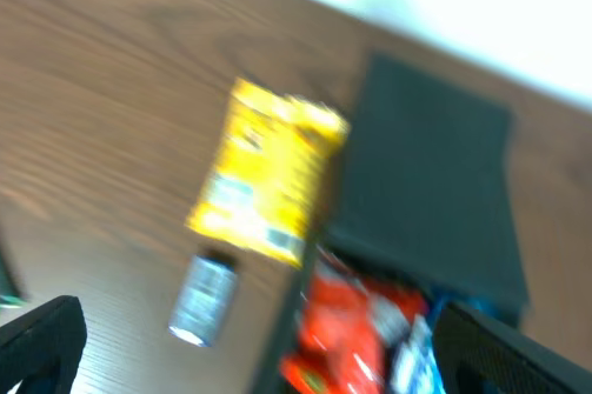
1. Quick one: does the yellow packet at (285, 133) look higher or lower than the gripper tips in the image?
higher
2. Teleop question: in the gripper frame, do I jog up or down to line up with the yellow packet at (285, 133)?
down
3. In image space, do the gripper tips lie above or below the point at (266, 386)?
above
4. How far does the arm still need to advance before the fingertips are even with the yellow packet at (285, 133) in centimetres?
31.1
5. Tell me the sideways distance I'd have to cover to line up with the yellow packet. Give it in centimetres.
right by 3.1
